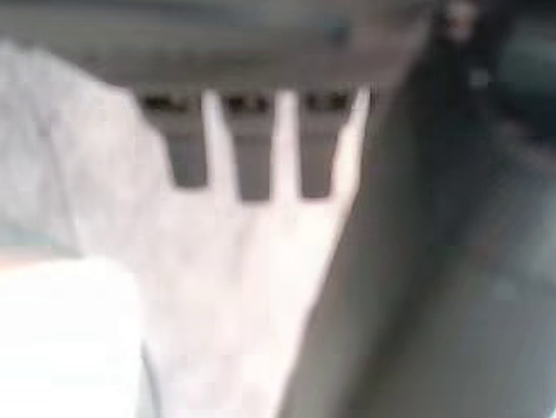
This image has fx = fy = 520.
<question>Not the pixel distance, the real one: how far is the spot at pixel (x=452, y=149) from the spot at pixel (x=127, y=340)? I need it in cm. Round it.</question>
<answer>24 cm</answer>
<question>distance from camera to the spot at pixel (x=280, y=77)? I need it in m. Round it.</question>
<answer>0.08 m</answer>
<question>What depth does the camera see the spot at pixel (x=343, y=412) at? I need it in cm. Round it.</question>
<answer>7 cm</answer>
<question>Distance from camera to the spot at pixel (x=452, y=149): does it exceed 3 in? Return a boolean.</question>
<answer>false</answer>
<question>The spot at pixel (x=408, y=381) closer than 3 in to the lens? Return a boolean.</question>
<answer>true</answer>
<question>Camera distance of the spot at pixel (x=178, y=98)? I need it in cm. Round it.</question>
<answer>11 cm</answer>
